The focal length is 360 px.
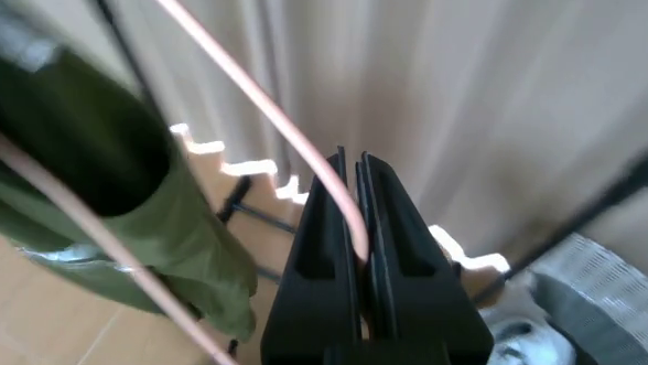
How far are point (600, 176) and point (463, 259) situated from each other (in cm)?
52.0

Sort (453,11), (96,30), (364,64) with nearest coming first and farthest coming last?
(453,11)
(364,64)
(96,30)

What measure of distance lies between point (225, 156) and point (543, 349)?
0.97 m

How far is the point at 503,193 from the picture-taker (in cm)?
79.1

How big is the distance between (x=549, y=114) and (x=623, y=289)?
356mm

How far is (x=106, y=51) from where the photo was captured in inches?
36.00

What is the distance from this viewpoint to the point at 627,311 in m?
0.65

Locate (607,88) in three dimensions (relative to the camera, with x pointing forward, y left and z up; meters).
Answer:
(0.503, -0.404, 0.133)

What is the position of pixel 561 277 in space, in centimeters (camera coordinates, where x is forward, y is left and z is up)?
(74.3, -49.7, -19.8)

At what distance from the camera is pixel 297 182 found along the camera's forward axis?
113.3 cm

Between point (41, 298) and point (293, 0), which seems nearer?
point (293, 0)

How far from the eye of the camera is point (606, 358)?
2.432 ft

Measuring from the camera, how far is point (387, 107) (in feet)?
2.38

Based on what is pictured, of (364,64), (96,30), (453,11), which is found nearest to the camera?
(453,11)

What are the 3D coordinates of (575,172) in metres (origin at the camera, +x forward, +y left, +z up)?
(0.654, -0.464, 0.018)

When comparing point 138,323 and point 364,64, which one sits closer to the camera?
point 364,64

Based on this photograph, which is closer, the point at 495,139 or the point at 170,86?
the point at 495,139

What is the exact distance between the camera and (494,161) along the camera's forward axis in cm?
72.6

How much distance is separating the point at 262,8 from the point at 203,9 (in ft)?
0.47

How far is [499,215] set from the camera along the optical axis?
855 millimetres

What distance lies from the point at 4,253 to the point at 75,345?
39.2 centimetres

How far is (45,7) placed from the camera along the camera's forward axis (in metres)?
0.85

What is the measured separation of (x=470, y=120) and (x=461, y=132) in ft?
0.12
